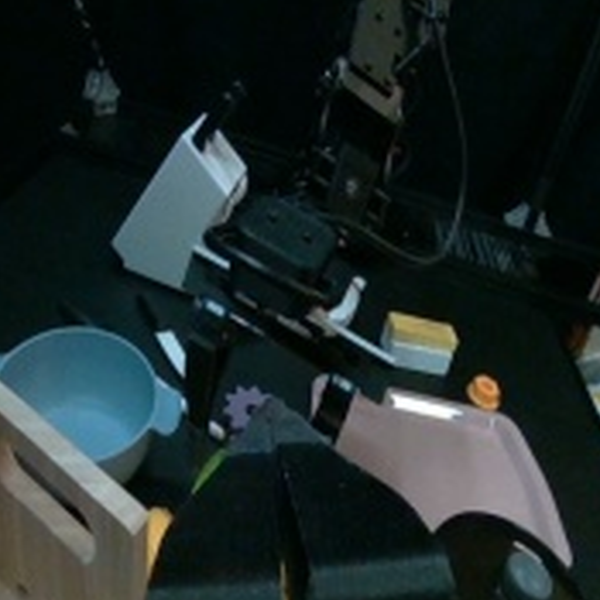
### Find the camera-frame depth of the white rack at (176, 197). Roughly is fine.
It's about 57 cm away.

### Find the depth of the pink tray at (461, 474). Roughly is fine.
It's about 52 cm away.

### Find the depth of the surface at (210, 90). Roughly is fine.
It's about 93 cm away.

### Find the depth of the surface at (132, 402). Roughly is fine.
It's about 43 cm away.

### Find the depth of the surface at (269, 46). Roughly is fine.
It's about 89 cm away.

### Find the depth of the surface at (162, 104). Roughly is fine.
It's about 95 cm away.

